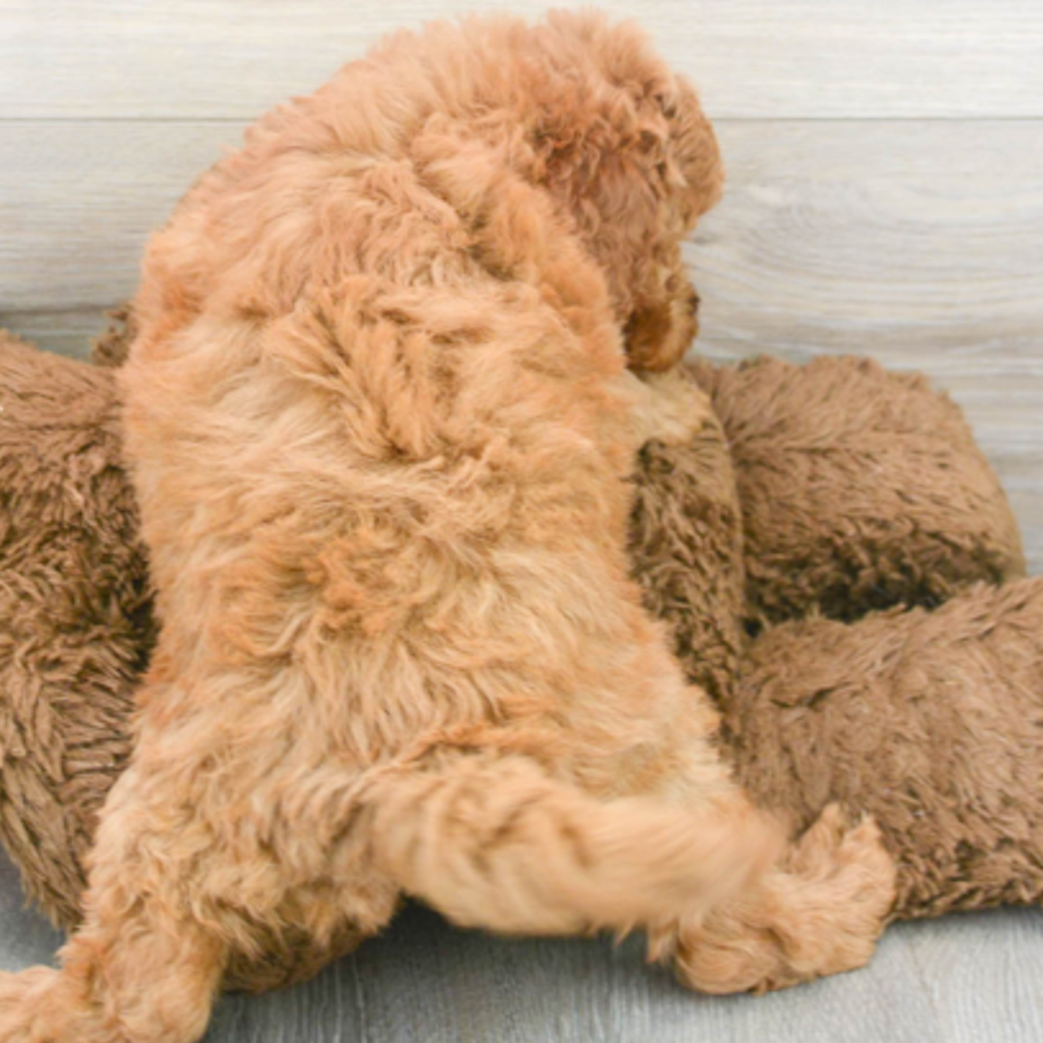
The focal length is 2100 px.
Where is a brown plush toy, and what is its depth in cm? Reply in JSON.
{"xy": [754, 531], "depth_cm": 75.4}
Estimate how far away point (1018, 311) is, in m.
0.816
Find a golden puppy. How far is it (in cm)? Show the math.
Pixel: (418, 559)
Endpoints: (342, 952), (503, 21)
Size in pixels = sqrt((503 - 342)^2 + (952 - 21)^2) = 945 px
Actual size ≈ 27.2 cm
Distance = focal length * actual size / size in pixels = 2100 * 27.2 / 945 = 60.4 cm
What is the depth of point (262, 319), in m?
0.610
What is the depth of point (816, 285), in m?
0.809
